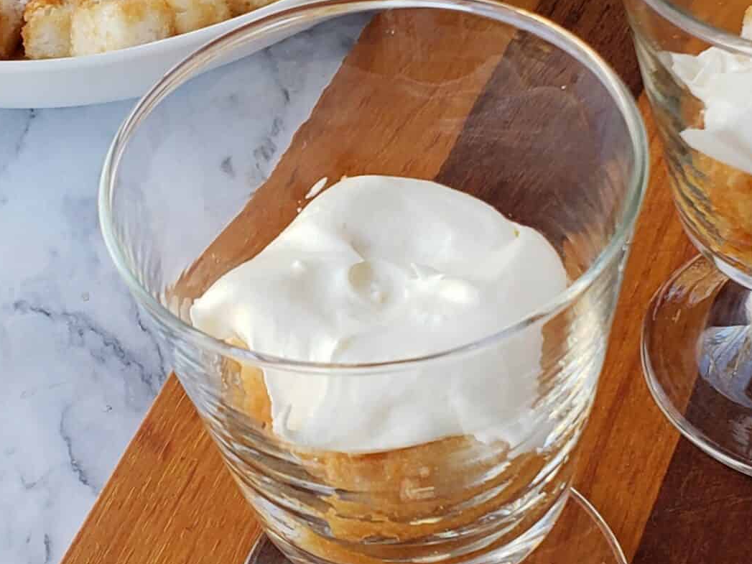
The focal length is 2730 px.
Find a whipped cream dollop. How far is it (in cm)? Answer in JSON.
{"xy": [393, 317], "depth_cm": 42.1}
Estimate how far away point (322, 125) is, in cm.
46.7
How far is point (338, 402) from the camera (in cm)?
40.0
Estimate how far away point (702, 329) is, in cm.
51.3
